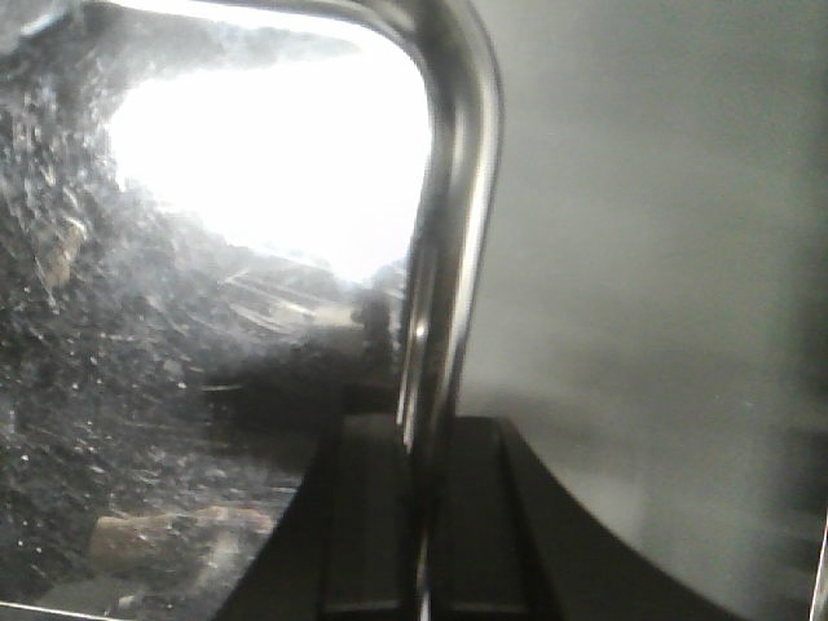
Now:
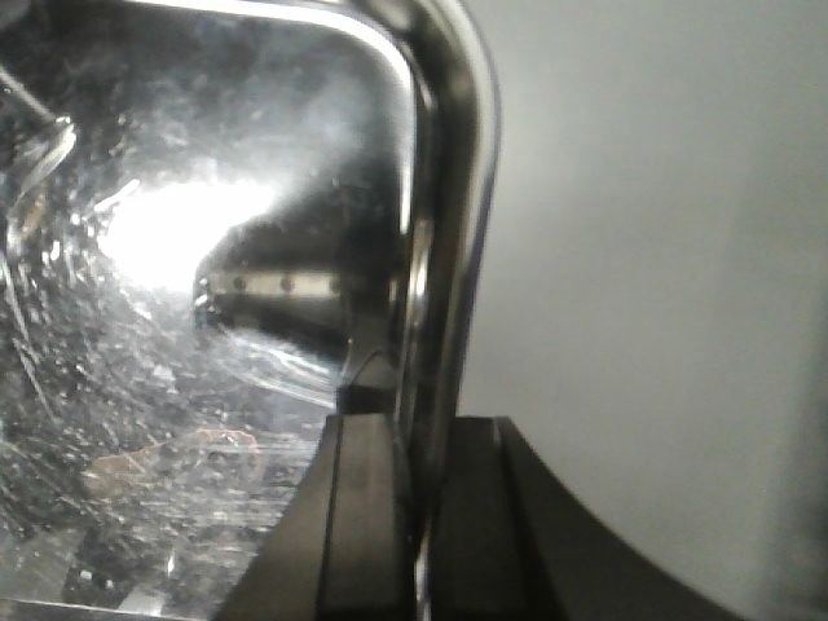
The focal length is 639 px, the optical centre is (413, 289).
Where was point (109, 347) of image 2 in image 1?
[122, 339]
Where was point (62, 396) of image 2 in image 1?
[74, 387]
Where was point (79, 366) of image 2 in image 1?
[92, 358]
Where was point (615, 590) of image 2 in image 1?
on the gripper
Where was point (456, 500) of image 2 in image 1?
on the gripper
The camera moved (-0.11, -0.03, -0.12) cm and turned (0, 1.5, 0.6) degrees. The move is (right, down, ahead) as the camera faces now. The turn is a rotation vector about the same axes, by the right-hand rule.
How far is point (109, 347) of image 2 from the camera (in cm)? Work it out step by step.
In image 1: (122, 339)
Lens distortion: small
Corrected for the turn = (122, 339) rotated by (0, -1.5, -0.6) degrees = (102, 343)
Disparity in x = 102 - 109 = -7 px, too small to triangulate
Depth ≈ 15.6 cm
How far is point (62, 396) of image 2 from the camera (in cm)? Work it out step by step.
In image 1: (74, 387)
Lens distortion: small
Corrected for the turn = (74, 387) rotated by (0, -1.5, -0.6) degrees = (53, 392)
Disparity in x = 53 - 62 = -9 px, too small to triangulate
Depth ≈ 15.6 cm
